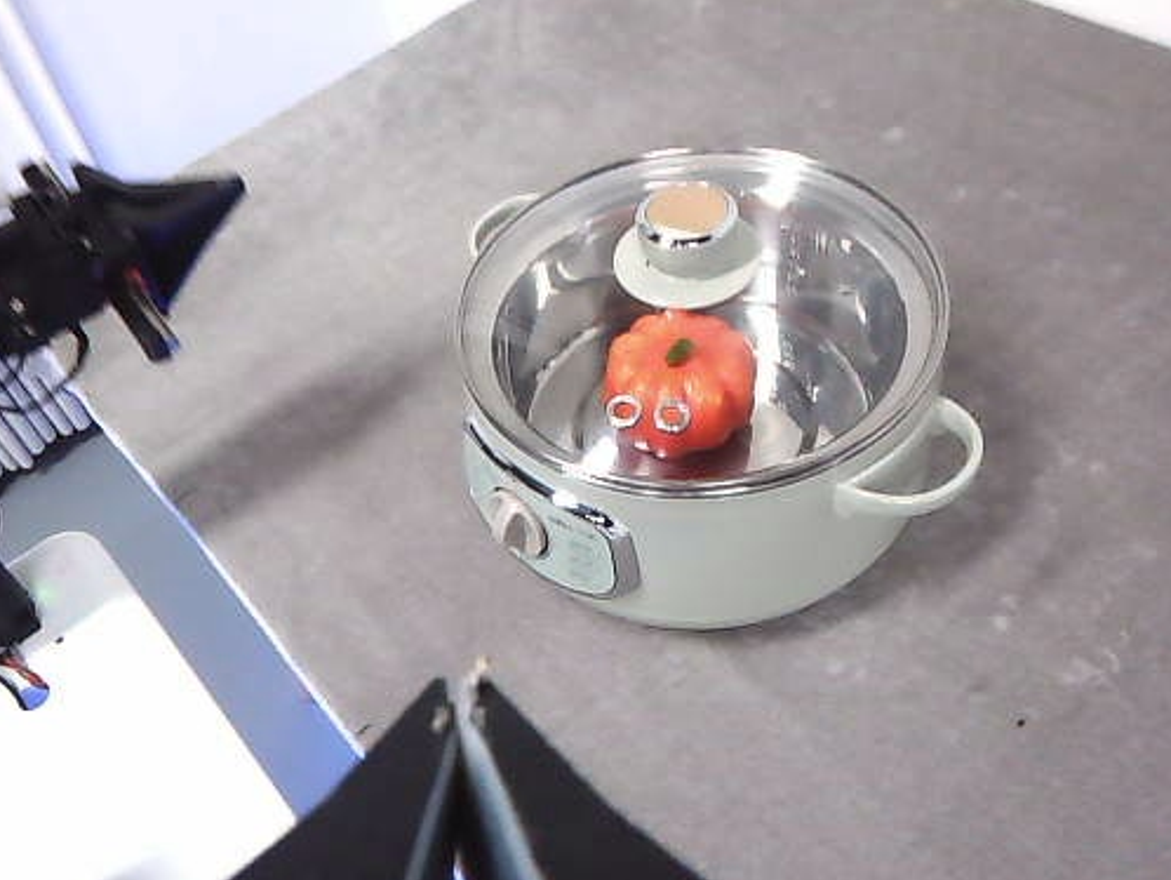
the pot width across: 9.3 inches
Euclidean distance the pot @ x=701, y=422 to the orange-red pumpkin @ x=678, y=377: 1.0 inches
